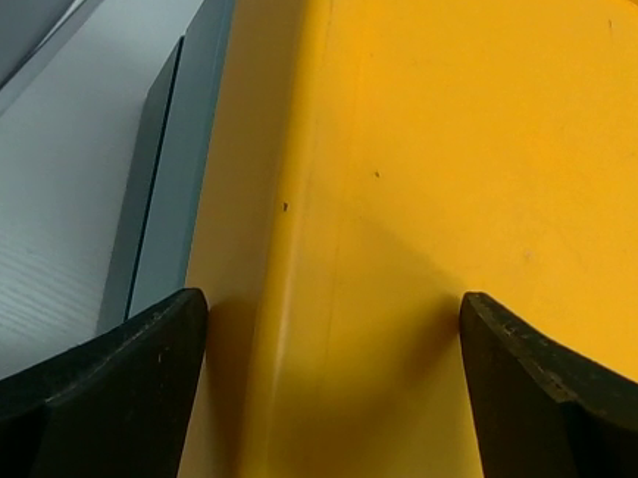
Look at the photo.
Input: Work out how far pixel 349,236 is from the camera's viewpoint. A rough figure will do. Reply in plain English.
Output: Looks like 5 inches.
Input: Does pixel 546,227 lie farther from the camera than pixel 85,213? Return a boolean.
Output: False
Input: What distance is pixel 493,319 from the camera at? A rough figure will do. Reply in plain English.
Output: It's 5 inches away.
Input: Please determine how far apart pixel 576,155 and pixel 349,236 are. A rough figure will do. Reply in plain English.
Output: roughly 4 inches
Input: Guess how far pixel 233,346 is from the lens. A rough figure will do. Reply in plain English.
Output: Its depth is about 5 inches.
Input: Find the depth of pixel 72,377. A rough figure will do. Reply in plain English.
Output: It's roughly 4 inches from the lens.
